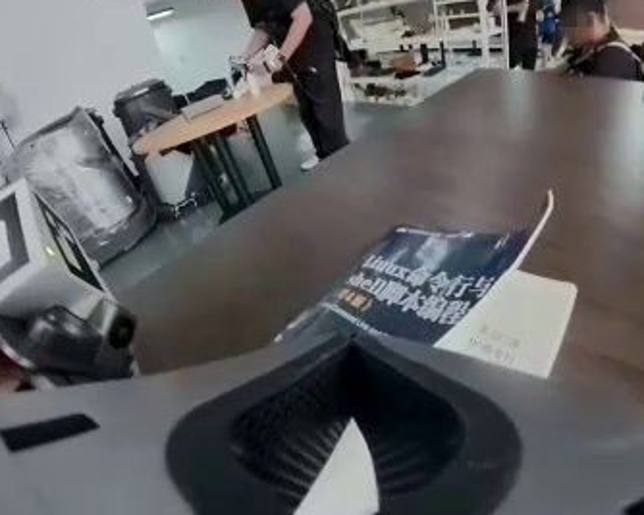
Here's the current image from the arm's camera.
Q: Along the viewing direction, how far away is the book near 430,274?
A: roughly 248 mm
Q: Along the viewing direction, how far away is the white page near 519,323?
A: roughly 192 mm
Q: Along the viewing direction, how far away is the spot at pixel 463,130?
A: roughly 492 mm
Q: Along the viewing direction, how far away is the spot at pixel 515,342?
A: roughly 184 mm
